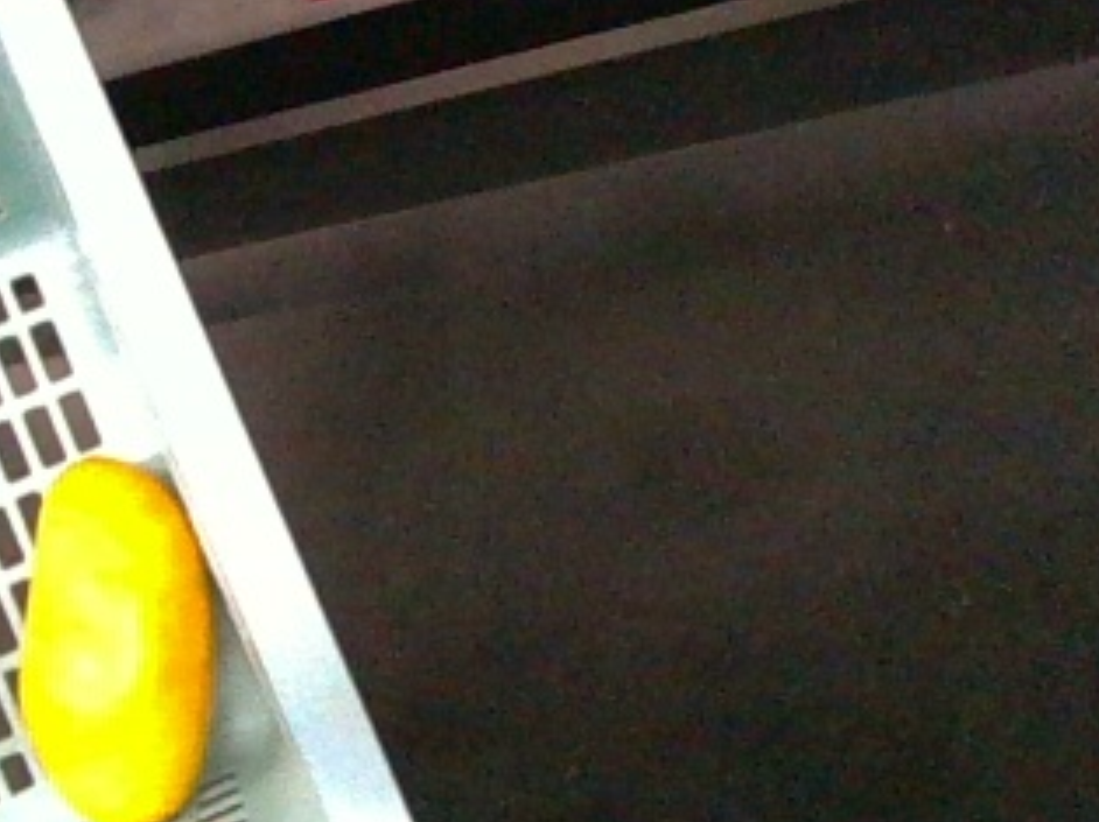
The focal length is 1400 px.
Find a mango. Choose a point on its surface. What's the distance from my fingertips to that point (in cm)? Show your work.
Where the fingertips would meet: at (513, 624), depth ≈ 10.0 cm
Mango: at (117, 648), depth ≈ 43.4 cm
Forward = object depth - fingertip depth = 43.4 - 10.0 = 33.4 cm
Right of the fingertips ≈ -9.7 cm
Down from the fingertips ≈ 8.3 cm
Distance = √(forward² + right² + down²) = √(33.4² + (-9.7)² + 8.3²) = 35.8 cm
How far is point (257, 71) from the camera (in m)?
0.835
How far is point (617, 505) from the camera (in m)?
0.598
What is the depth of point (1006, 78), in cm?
68.6
